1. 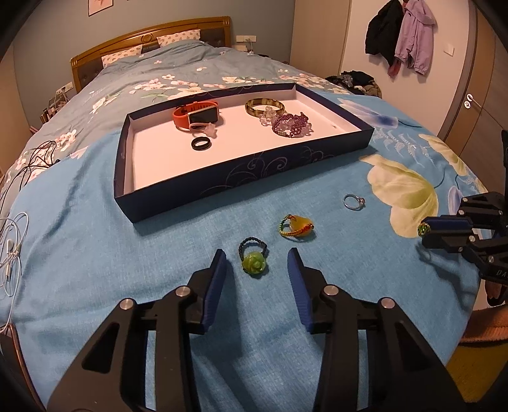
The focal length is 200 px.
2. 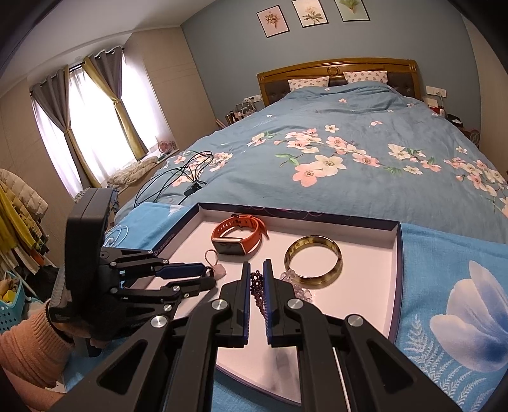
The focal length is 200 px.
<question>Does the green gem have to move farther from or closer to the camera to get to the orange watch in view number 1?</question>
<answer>farther</answer>
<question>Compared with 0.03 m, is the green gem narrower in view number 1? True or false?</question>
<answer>true</answer>
